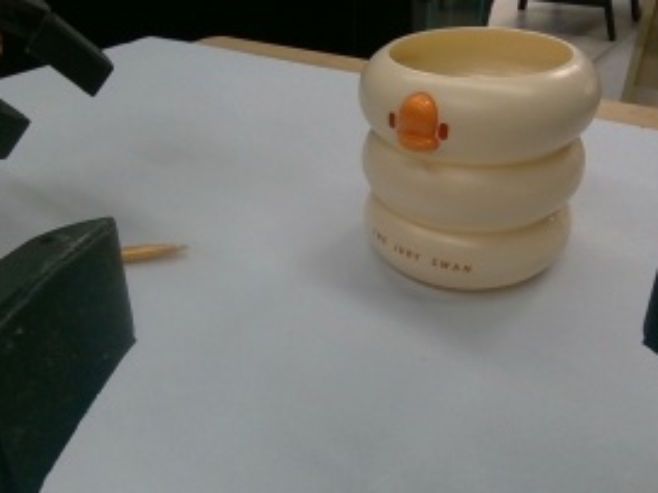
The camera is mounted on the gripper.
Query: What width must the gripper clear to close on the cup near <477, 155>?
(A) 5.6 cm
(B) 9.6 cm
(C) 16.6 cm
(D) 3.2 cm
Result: (B) 9.6 cm
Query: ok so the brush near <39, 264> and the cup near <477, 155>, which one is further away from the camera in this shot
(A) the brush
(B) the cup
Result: (B) the cup
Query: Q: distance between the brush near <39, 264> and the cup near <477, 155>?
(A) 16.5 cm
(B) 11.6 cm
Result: (A) 16.5 cm
